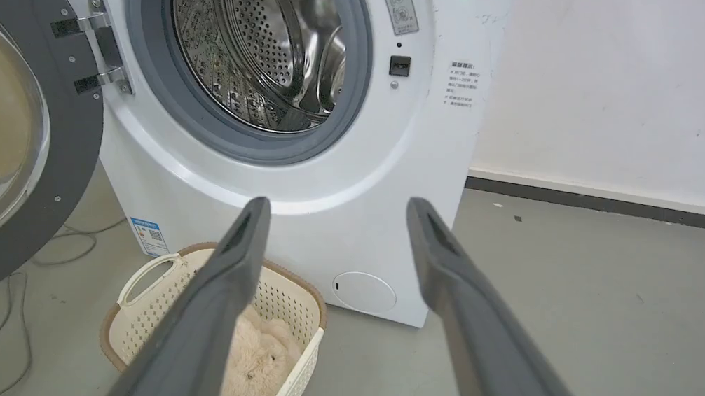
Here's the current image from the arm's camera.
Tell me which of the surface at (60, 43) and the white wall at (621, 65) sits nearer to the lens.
The surface at (60, 43)

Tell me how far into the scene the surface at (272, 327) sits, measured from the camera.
Approx. 543 millimeters

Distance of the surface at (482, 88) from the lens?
Approx. 352 millimeters

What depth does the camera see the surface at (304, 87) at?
Approx. 812 millimeters

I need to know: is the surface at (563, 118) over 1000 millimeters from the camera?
No

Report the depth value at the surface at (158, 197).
Approx. 590 millimeters

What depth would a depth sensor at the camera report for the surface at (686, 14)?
Approx. 656 millimeters

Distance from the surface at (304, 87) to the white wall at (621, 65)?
Approx. 689 millimeters

